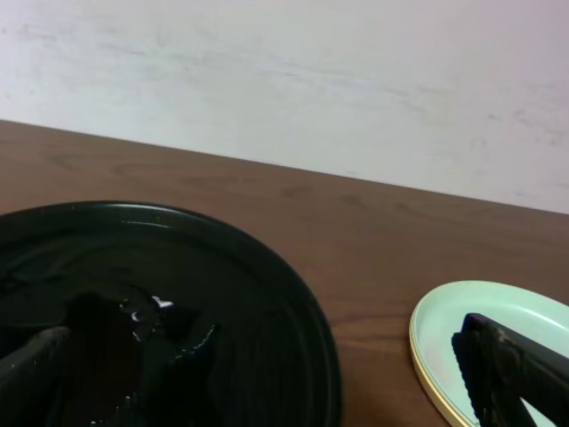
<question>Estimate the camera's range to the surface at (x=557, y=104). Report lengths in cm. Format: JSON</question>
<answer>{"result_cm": 56.6}</answer>
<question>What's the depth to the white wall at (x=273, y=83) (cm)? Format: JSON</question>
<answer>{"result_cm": 55.6}</answer>
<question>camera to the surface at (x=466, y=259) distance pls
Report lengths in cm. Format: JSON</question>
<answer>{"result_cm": 47.7}</answer>
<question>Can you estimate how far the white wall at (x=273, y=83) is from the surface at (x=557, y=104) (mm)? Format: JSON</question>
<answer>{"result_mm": 403}</answer>
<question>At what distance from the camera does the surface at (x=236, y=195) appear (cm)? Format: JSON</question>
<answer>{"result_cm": 51.5}</answer>
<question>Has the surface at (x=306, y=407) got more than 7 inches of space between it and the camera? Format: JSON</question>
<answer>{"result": true}</answer>
